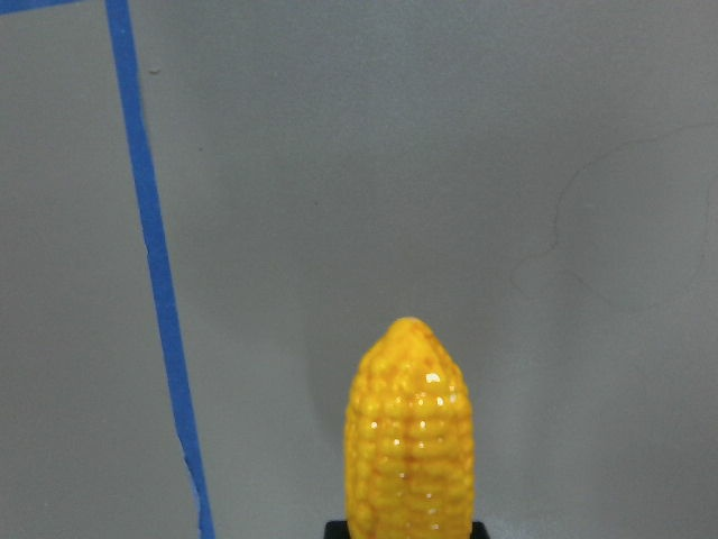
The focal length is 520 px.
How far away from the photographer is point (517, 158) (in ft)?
0.707

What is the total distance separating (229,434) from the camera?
242 mm

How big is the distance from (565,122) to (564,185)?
1.01 inches

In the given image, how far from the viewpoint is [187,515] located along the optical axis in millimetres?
249

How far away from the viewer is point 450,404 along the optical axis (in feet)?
0.457

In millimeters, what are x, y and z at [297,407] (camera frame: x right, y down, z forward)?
(-28, 64, 237)

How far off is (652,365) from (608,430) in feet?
0.112

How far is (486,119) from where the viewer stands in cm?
21.5

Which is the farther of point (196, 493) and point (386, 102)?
point (196, 493)

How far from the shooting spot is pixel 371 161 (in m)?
0.220

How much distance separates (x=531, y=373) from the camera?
0.226 meters

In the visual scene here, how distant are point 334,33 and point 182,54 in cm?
6.6

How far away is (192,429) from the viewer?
243 millimetres

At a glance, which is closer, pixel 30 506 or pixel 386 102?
pixel 386 102

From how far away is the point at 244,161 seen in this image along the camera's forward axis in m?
0.224

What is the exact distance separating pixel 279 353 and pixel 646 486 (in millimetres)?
174

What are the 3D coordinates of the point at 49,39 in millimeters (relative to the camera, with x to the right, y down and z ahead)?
(-134, -98, 223)

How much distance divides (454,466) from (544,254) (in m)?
0.115

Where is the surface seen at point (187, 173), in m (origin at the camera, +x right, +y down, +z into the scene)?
(-0.075, -0.041, 0.227)

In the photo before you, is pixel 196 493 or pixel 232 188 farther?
pixel 196 493

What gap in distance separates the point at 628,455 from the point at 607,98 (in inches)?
6.07
